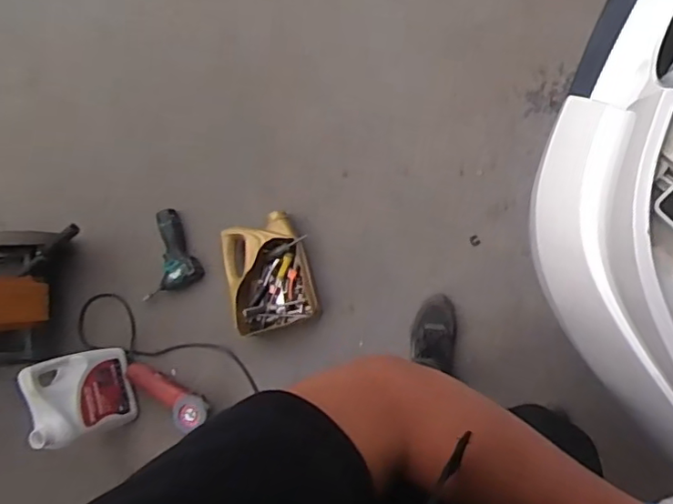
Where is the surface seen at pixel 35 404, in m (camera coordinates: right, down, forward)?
(-0.701, 0.357, 1.394)

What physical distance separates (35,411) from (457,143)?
122.0 centimetres

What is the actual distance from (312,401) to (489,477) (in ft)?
0.408

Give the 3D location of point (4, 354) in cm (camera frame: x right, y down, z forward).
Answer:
(-92.1, 28.5, 165.9)

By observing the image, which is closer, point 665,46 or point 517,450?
point 517,450

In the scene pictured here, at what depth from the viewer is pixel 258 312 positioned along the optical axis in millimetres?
1483

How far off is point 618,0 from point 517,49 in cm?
84.1

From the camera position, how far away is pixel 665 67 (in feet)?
2.091

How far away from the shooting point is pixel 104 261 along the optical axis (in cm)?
162.7

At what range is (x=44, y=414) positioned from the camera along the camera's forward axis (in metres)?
1.395

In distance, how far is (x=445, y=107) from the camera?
1.550 meters

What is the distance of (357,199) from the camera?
153.1 cm

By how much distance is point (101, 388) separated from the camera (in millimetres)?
1491

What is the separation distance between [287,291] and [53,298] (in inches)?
25.46

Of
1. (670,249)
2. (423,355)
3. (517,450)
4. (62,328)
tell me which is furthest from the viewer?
(62,328)

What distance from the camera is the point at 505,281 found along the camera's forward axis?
1350 millimetres

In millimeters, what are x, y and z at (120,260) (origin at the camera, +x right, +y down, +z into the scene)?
(-597, 24, 1641)

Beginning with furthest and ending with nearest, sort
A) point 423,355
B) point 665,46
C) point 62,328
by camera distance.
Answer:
1. point 62,328
2. point 423,355
3. point 665,46

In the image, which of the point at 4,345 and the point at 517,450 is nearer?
the point at 517,450

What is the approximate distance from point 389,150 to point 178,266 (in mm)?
643

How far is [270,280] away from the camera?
1.492m

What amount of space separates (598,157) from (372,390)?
1.155ft

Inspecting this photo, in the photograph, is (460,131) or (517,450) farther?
(460,131)
